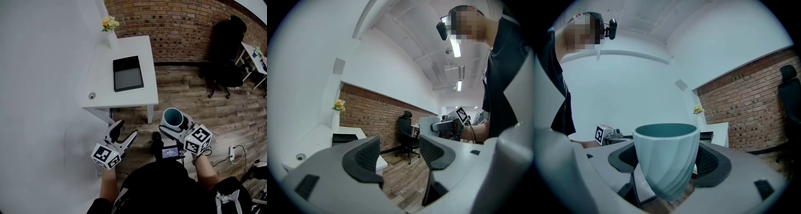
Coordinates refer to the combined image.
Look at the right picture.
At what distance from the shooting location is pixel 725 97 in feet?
2.557

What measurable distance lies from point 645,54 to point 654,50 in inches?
12.72

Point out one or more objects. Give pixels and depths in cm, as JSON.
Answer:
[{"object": "cup", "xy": [665, 157], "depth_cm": 5.8}]

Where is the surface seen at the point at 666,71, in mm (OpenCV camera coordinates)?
(-16, -689, 1106)

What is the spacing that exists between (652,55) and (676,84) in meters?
0.697

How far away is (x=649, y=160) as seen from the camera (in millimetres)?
61

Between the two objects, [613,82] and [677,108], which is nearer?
[613,82]

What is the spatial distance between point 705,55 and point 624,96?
4.388 ft

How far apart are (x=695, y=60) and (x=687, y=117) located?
104.6 cm

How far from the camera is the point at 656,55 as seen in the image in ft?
3.195

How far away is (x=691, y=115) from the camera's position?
3.612 ft

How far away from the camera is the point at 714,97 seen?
3.059 feet

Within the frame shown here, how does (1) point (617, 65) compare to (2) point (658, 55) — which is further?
(2) point (658, 55)

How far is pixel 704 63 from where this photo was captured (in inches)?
32.48

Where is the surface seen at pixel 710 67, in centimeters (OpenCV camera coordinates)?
(66.1, -62.0, 77.3)

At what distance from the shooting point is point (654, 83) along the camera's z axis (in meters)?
0.878

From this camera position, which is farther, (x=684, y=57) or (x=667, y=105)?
(x=684, y=57)

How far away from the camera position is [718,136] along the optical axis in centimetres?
48.4
